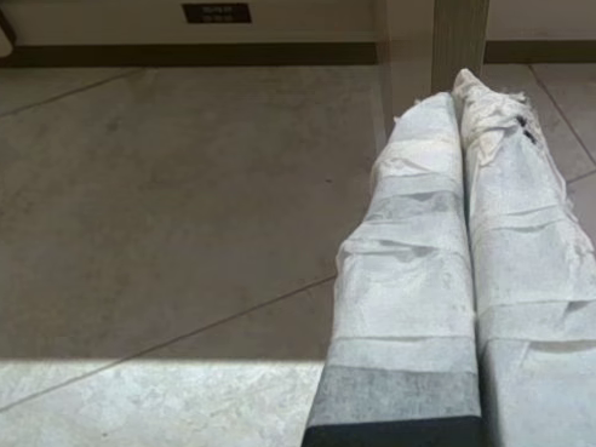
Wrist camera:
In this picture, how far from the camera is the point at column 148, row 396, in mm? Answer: Maybe 755 millimetres.
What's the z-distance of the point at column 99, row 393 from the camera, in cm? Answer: Somewhere near 76 centimetres.
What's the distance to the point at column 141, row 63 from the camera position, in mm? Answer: The depth is 943 millimetres.
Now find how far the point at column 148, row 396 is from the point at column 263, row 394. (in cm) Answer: Straight line: 11 centimetres.
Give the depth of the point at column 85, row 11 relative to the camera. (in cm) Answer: About 86 centimetres from the camera.
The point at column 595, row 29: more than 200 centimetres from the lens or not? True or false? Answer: false
